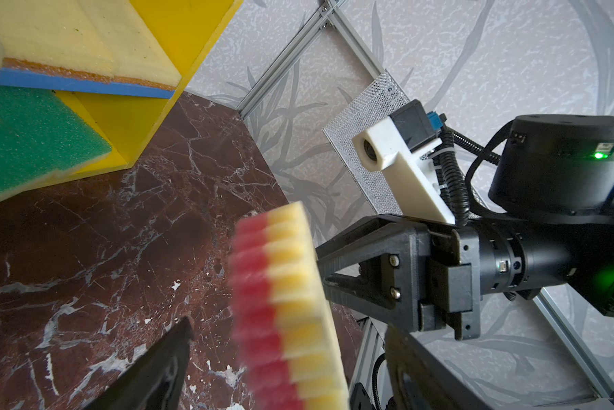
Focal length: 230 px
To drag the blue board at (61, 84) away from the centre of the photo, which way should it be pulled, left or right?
Left.
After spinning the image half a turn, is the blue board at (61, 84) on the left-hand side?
No.
